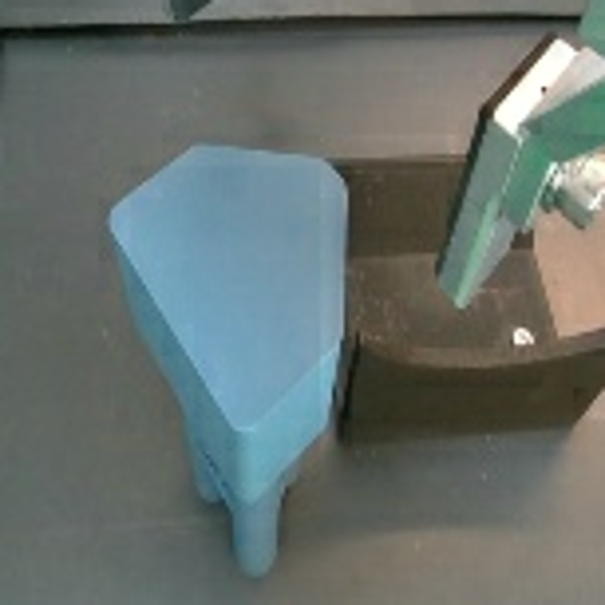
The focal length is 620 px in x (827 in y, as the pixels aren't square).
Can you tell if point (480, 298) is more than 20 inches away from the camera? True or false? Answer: false
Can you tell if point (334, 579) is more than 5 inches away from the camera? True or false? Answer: true
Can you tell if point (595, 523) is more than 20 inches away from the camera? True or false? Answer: false
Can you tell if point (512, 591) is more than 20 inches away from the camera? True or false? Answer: false
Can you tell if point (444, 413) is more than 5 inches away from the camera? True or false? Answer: true
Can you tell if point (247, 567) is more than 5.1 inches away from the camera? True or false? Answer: true
